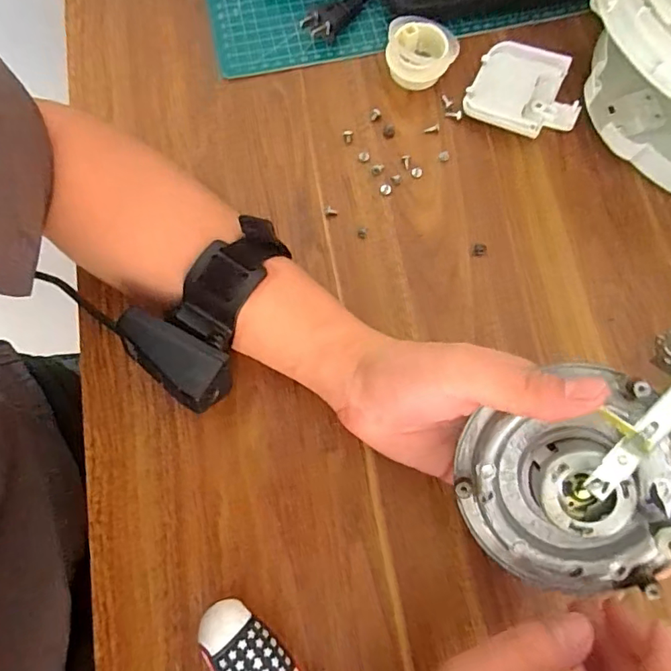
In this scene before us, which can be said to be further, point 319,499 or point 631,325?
point 631,325

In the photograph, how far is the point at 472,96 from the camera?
37.7 cm

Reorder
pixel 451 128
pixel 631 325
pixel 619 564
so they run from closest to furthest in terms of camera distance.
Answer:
pixel 619 564
pixel 631 325
pixel 451 128

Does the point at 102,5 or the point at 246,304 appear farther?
the point at 102,5

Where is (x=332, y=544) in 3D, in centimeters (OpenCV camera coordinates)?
(-0.2, 12.5, 30.2)

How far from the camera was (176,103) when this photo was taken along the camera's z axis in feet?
1.266

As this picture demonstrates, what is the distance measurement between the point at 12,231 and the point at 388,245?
0.224m

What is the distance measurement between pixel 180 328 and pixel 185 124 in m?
0.183

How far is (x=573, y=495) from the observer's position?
0.766ft

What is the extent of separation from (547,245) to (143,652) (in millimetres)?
365

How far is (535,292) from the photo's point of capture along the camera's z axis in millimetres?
351

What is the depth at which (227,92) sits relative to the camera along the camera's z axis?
1.271 ft

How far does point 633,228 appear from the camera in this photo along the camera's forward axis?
1.200ft

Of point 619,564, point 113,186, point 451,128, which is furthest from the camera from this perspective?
point 451,128

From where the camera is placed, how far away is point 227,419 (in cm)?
32.2

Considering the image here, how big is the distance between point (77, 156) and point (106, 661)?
11.29 inches

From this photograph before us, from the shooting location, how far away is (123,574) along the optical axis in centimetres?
29.8

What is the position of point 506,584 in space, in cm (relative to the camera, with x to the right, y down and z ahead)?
(10.0, 14.6, 29.5)

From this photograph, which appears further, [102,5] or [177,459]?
[102,5]

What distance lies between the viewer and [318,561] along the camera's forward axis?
299mm

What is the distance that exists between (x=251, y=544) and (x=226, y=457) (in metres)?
0.054

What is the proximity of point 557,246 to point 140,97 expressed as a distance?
33.3cm

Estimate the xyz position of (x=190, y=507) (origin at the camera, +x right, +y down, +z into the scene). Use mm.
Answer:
(-88, 105, 308)
